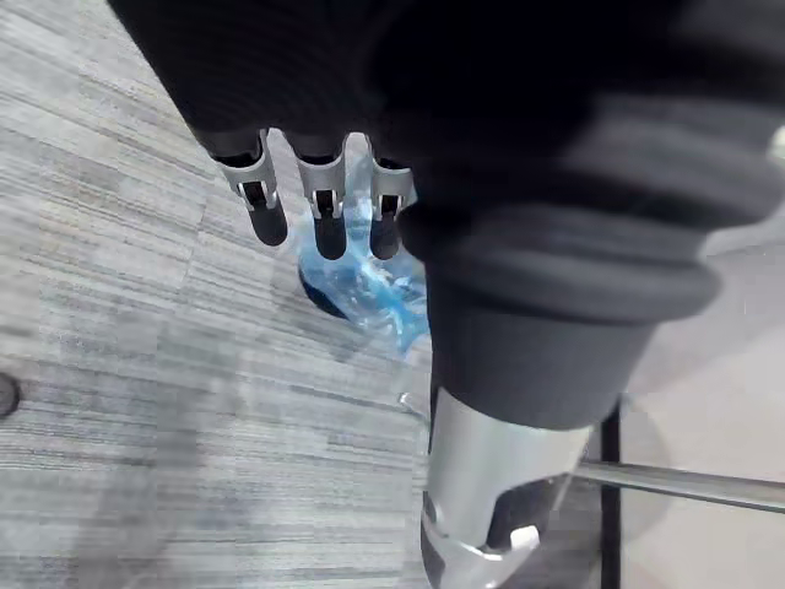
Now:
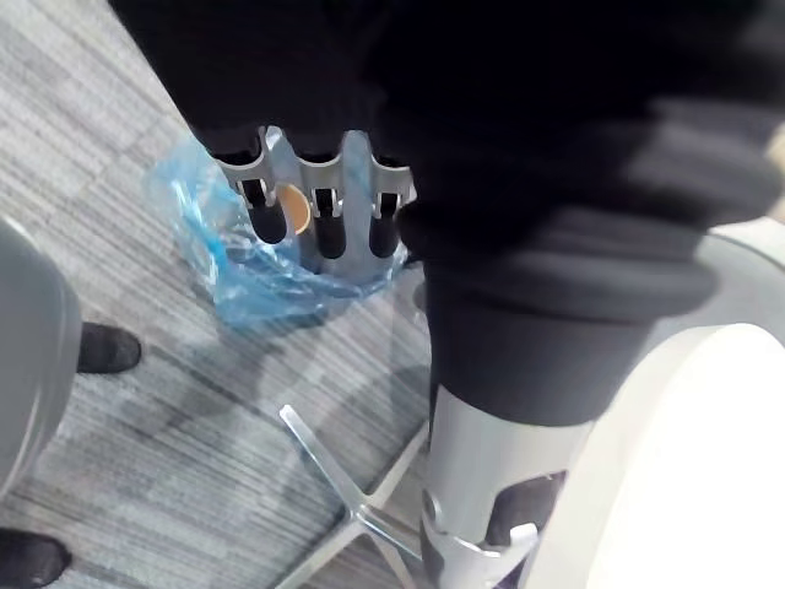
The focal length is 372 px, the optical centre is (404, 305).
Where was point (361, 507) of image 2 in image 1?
hidden
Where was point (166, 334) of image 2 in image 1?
[296, 372]
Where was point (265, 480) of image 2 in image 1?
[409, 455]
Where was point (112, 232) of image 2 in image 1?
[221, 304]
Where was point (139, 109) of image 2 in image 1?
[191, 183]
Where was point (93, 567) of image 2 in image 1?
[321, 568]
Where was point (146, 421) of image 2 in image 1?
[311, 446]
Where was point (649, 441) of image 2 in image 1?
out of view
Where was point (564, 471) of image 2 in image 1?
on the gripper
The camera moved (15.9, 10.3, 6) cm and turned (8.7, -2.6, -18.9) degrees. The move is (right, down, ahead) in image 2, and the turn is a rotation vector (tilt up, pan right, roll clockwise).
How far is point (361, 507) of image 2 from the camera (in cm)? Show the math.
Same point in image 1: hidden, so can't triangulate
Depth ≈ 64.8 cm
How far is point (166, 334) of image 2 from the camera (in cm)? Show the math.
Same point in image 1: (296, 372)
Lens distortion: small
With the camera's turn undone = (296, 372) rotated by (-8.7, 2.6, 18.9) degrees = (285, 393)
Disparity in x = 285 - 166 = 119 px
Pixels from centre = 285 - 404 = -119 px
Depth = (focal length × move right - pixels from centre × move ahead) / disparity = (372 × 15.9 - (-119) × 6) / 119 = (5914.8 - (-714)) / 119 = 6628.8 / 119 = 55.7 cm
